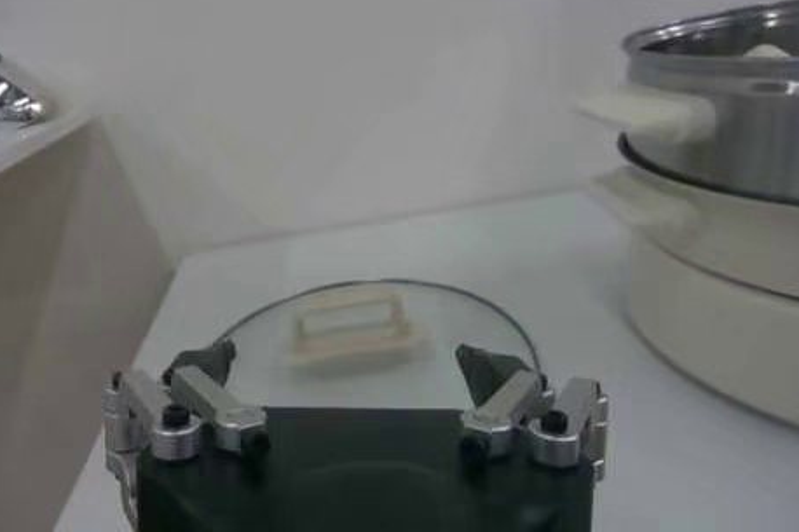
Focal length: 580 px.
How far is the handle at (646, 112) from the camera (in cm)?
33.1
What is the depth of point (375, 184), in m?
0.726
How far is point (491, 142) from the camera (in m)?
0.708
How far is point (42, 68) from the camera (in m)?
0.677
